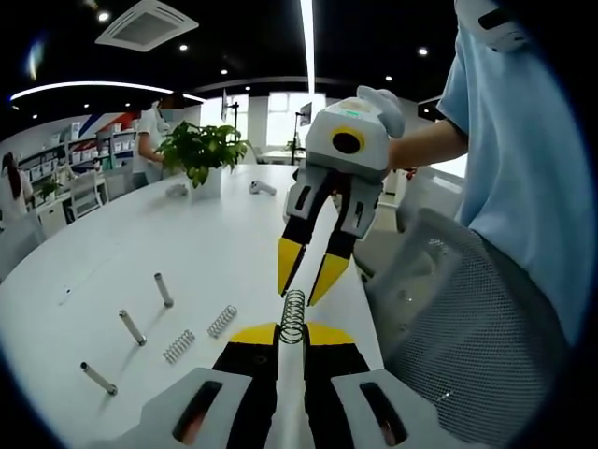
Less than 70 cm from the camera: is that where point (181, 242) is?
Yes.
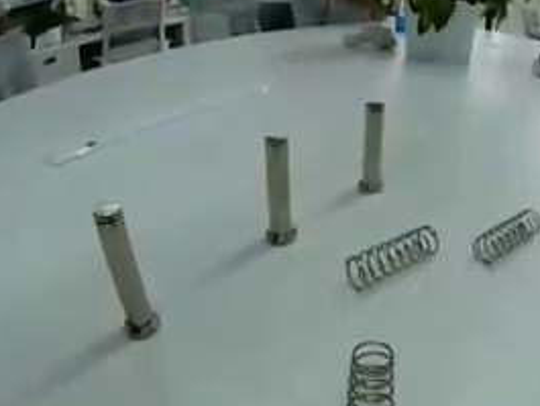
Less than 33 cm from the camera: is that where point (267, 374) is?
Yes.
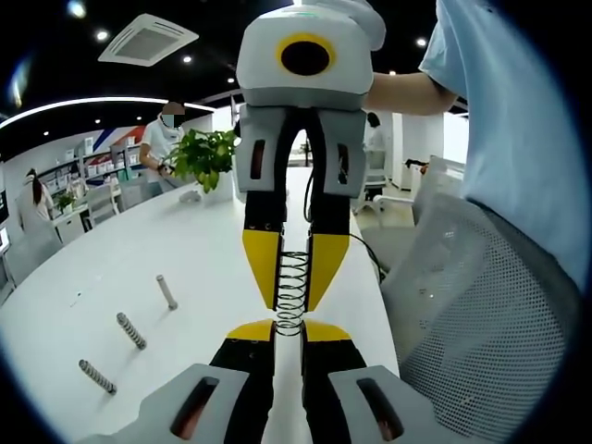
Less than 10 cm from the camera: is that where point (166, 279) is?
No.
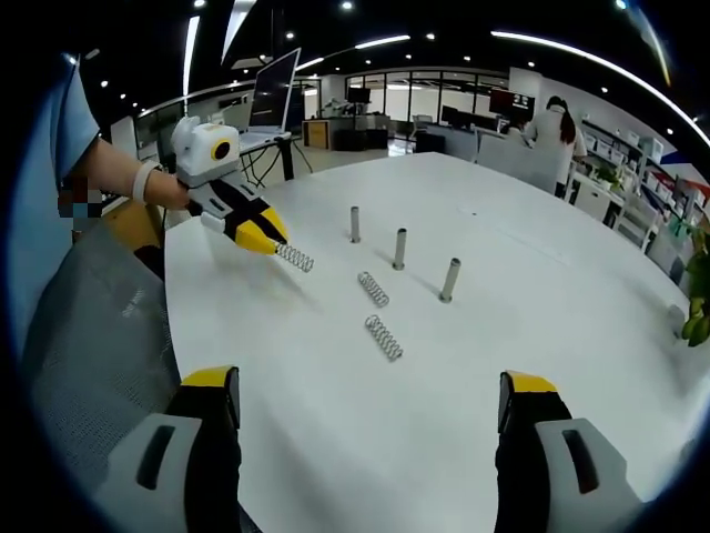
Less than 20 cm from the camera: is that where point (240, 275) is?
No.
